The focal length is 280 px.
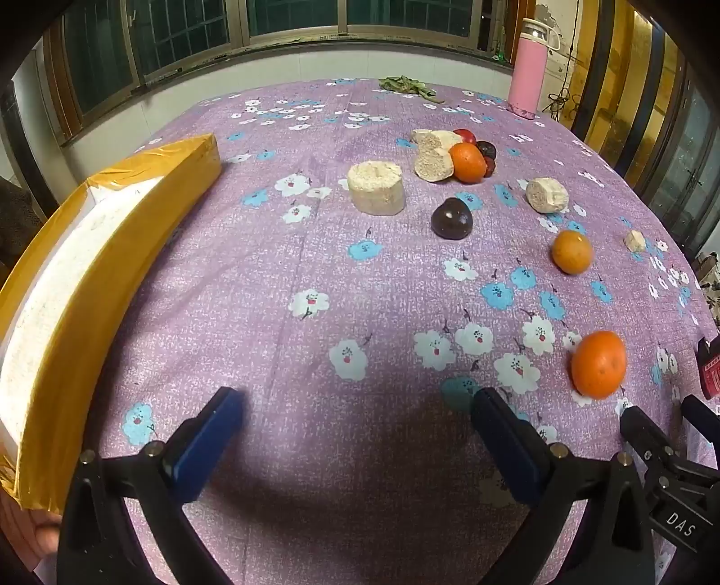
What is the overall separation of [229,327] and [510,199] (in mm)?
229

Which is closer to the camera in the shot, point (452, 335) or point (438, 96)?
point (452, 335)

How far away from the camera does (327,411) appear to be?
10.7 centimetres

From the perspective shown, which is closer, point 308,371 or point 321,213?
point 308,371

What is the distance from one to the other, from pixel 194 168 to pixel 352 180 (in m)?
0.129

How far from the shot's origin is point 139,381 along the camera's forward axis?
0.108 m

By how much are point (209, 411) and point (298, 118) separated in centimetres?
36.3

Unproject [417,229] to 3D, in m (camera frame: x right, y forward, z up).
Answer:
(0.039, 0.167, 0.051)

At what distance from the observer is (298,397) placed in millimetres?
110

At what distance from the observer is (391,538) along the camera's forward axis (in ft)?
0.255

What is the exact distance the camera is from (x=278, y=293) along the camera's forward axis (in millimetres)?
139

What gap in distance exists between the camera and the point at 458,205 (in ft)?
0.499

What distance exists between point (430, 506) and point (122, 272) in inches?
7.47

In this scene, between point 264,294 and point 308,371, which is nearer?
point 308,371

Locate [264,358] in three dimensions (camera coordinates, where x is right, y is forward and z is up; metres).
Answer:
(-0.041, 0.119, -0.022)

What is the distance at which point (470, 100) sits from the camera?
1.323ft

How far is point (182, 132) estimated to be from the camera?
309 mm
